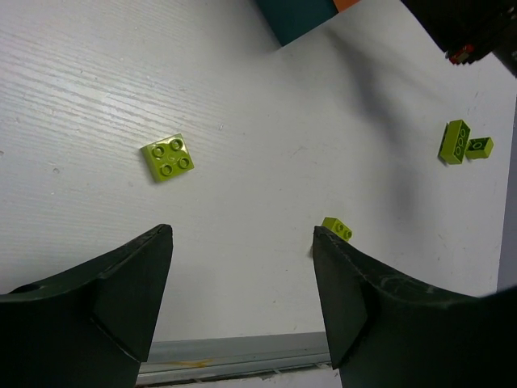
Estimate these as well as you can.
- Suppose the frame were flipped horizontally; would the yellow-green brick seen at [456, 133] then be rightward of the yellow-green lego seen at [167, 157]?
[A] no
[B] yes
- A
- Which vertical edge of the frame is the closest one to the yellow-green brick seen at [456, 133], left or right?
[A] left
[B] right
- B
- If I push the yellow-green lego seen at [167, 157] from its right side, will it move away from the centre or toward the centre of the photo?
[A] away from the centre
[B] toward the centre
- A
